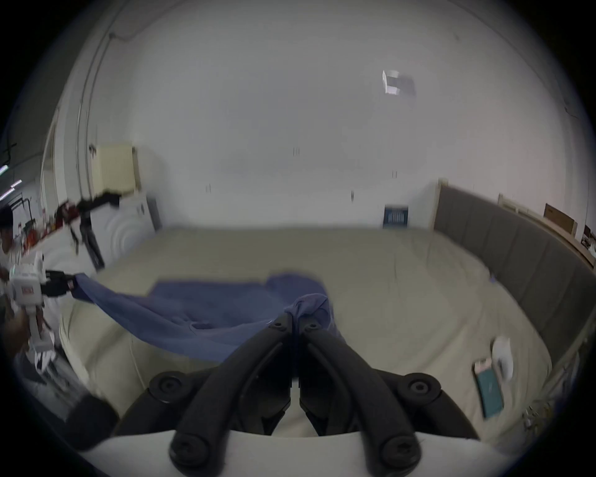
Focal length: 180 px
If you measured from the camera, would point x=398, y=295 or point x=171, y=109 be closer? point x=398, y=295
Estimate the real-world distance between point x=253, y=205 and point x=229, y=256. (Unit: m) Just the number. 0.493
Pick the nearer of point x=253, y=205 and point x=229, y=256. point x=229, y=256
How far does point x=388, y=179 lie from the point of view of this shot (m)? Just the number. 0.976
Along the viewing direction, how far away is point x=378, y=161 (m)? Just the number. 0.941
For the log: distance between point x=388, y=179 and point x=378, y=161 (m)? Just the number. 0.129
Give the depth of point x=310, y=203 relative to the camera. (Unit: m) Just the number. 1.097
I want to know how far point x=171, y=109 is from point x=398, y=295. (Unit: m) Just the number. 1.804
